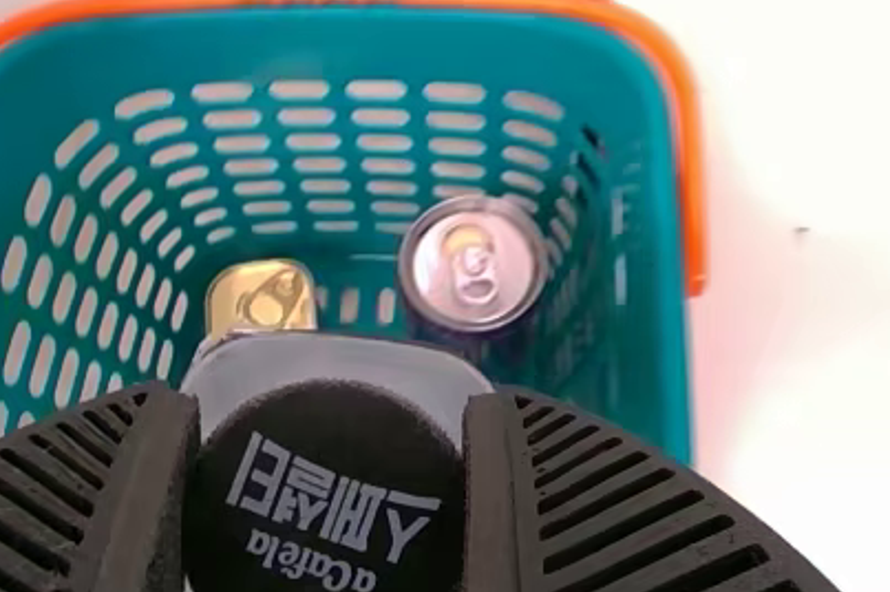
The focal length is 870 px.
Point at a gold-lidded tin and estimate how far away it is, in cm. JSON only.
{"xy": [263, 294], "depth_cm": 43.7}
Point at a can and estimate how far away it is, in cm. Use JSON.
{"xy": [473, 263], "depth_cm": 32.2}
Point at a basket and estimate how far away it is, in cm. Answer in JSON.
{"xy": [124, 142], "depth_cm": 38.6}
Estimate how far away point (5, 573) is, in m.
0.084
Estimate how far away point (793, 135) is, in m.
0.344
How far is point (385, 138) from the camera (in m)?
0.400
